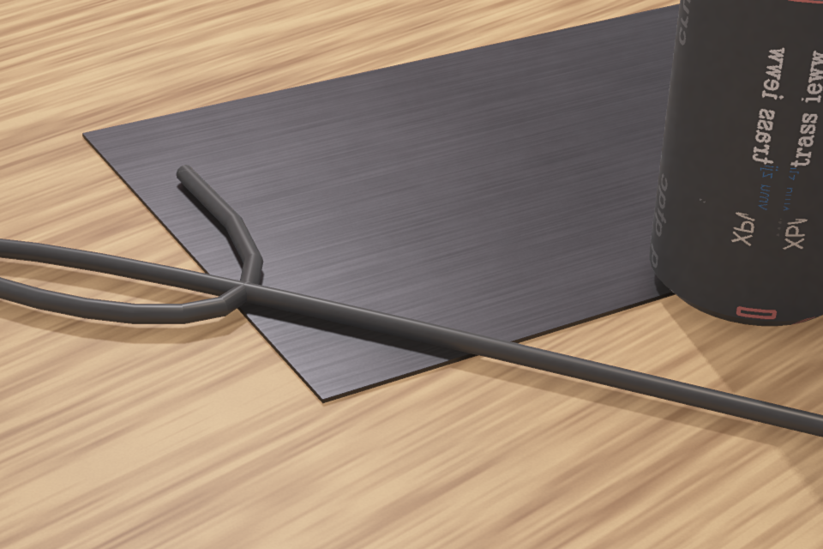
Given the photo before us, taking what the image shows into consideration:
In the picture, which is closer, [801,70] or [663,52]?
[801,70]

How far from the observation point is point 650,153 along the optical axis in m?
0.709

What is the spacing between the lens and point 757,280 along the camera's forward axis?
1.927ft

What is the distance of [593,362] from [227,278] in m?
0.129

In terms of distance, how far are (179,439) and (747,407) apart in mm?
176

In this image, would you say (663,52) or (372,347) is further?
(663,52)

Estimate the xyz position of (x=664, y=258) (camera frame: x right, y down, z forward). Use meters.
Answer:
(0.087, -0.005, 0.609)

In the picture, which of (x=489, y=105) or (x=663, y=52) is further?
(x=663, y=52)

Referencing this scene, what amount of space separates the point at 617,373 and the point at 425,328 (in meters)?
0.065

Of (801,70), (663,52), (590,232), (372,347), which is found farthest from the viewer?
(663,52)

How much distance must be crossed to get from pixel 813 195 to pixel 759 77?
4.6cm

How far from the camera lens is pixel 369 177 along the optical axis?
0.684 m

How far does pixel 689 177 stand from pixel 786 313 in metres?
0.057

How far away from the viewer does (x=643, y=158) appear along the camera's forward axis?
70.5cm

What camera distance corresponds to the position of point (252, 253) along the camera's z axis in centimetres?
62.0

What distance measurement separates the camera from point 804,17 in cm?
53.8

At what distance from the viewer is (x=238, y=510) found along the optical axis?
1.685 feet

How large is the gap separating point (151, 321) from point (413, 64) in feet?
0.756

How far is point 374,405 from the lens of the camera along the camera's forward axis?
560 mm

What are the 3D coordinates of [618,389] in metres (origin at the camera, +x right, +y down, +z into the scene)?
(0.067, 0.037, 0.572)

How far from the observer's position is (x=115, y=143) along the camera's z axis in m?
0.701

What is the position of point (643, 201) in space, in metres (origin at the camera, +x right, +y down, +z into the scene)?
(0.088, -0.028, 0.675)

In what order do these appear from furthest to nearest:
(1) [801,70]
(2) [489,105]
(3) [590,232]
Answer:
1. (2) [489,105]
2. (3) [590,232]
3. (1) [801,70]
